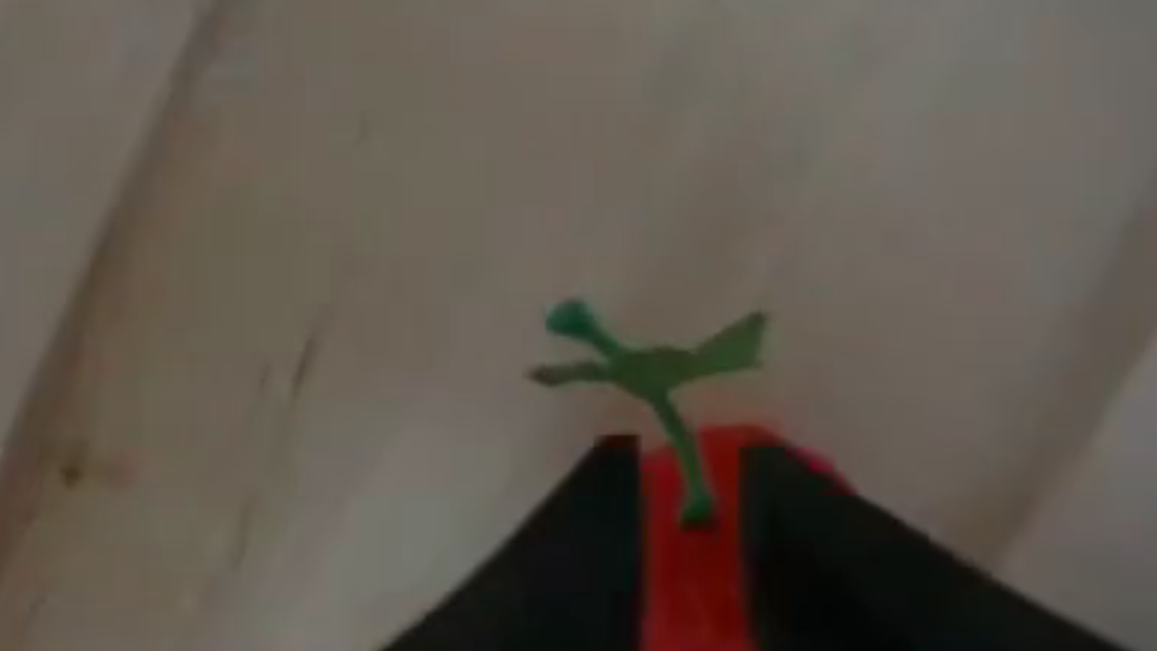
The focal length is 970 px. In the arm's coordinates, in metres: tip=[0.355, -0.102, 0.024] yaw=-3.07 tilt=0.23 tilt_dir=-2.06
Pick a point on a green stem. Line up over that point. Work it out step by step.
Green stem: pixel (660, 370)
Going straight down, the gripper lands at: (655, 439)
Offset right in the picture ≈ 0.003 m
Offset up in the picture ≈ 0.008 m
Picture right, in the arm's axes = (cos(yaw), sin(yaw)) = (cos(-3.07), sin(-3.07)) = (-0.997, -0.072)
Picture up, in the arm's axes = (-sin(yaw), cos(yaw)) = (0.072, -0.997)
Move = offset right * picture right + offset up * picture up = 0.003 * (-0.997, -0.072) + 0.008 * (0.072, -0.997) = (-0.002, -0.008) m
New position = tip + move = (0.355, -0.102) + (-0.002, -0.008) = (0.353, -0.110) m
Length of the move = sqrt((-0.002)^2 + (-0.008)^2) = 0.008 m
Lined up already (within 0.02 m)? 0.008 < 0.02, so yes
